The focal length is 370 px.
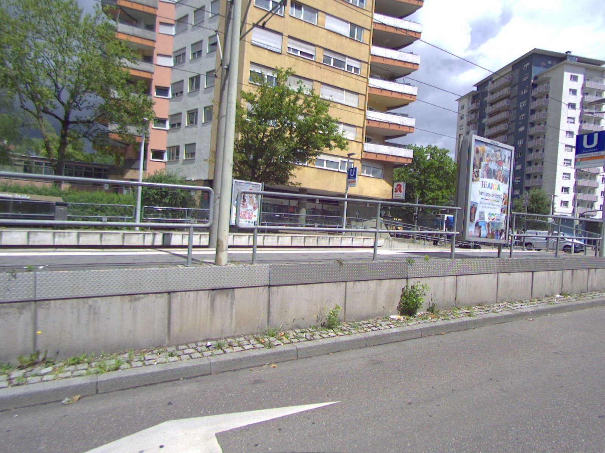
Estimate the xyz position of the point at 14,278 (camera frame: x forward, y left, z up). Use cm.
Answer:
(348, 264, -46)

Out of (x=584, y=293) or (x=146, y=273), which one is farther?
(x=584, y=293)

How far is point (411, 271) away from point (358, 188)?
27346 millimetres

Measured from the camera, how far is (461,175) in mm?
6632

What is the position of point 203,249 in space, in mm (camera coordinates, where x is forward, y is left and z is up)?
(6078, 1607, -355)

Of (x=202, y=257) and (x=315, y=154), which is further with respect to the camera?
(x=315, y=154)

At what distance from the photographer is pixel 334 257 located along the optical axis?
5271 mm

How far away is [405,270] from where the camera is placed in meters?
5.87

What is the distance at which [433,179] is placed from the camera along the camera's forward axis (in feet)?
134

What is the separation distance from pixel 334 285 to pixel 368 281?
63cm

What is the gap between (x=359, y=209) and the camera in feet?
113

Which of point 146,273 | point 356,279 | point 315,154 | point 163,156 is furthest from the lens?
point 163,156

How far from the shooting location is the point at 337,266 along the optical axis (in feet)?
17.3

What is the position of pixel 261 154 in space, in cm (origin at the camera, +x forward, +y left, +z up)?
(2380, 258, 441)

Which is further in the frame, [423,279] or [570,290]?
[570,290]

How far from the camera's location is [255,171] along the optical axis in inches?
1117

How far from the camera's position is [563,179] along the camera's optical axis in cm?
7537

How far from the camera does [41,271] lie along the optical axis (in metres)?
3.57

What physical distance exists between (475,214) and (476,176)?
693 millimetres

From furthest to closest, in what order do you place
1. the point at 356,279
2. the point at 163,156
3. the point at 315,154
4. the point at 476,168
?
the point at 163,156 > the point at 315,154 > the point at 476,168 > the point at 356,279

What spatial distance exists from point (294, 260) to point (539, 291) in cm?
601

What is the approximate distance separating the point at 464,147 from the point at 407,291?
2.84 meters

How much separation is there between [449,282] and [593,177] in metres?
91.4
